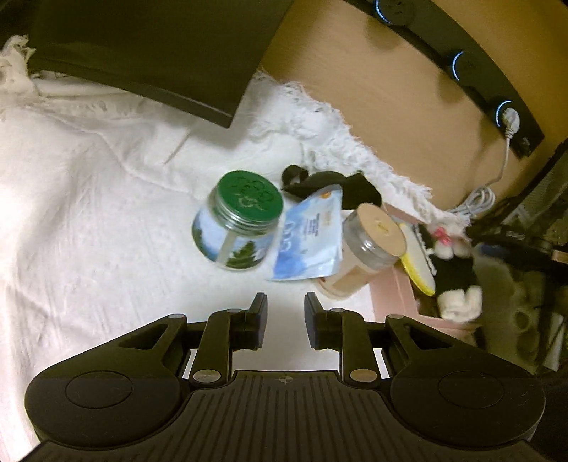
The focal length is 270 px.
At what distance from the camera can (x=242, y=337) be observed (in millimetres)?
94

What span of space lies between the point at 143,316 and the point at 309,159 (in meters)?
0.30

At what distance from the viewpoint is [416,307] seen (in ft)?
0.96

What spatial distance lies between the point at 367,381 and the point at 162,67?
0.34 metres

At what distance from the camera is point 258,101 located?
1.132 feet

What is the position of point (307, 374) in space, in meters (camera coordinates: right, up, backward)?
(0.005, -0.035, -0.063)

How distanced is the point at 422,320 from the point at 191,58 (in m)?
0.41

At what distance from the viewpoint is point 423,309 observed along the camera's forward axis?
1.005 feet

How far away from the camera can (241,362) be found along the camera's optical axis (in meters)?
0.23

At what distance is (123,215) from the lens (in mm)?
255

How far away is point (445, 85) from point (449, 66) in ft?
0.13

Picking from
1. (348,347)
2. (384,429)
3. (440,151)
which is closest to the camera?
(384,429)

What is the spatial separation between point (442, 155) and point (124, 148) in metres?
0.53

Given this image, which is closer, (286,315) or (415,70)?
(286,315)

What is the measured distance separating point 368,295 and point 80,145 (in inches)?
16.39

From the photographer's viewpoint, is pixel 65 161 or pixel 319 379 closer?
pixel 319 379

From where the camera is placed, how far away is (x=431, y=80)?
0.34 m

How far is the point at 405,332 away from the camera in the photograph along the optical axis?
79 mm

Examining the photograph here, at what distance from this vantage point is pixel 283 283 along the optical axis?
31.1cm

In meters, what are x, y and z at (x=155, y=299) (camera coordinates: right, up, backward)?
(-0.126, -0.057, -0.229)

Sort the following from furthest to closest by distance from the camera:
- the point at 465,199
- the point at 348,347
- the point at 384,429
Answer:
1. the point at 465,199
2. the point at 348,347
3. the point at 384,429

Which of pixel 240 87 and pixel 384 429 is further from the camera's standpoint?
pixel 240 87

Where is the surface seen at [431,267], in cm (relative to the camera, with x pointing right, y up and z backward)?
(20.1, -3.9, -33.5)
